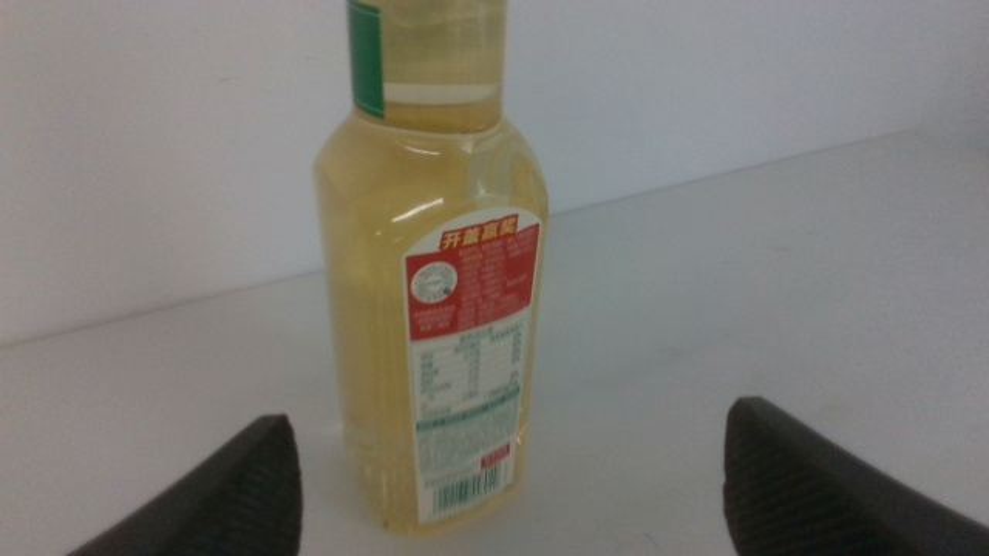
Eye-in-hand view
Question: In this picture, the bottle at pixel [441, 311] is left of the gripper or right?
Answer: Left.

Question: Distance from the jaw tips to the bottle at pixel [441, 311] along the approach axis in inches? No need to be exact.
Answer: 3 inches.

